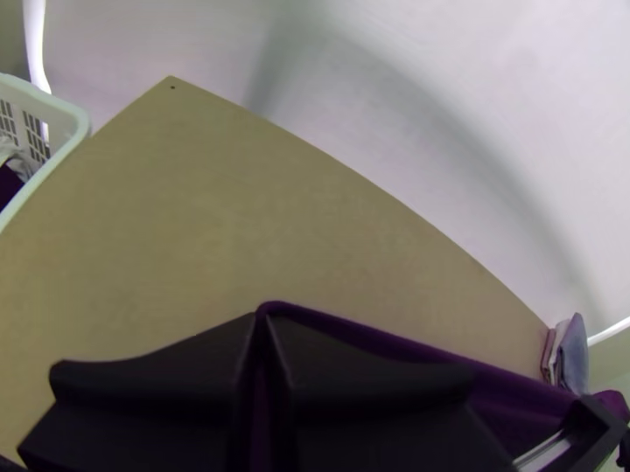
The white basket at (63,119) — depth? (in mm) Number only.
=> 272
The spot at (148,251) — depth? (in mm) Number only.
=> 240
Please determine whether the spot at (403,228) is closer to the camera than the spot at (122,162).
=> nope
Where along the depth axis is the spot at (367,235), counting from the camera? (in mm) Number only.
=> 381
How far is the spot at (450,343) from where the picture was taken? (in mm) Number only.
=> 367
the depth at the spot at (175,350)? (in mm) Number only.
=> 57
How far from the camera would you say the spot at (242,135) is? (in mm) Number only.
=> 364
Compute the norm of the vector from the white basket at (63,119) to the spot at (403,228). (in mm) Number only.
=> 499
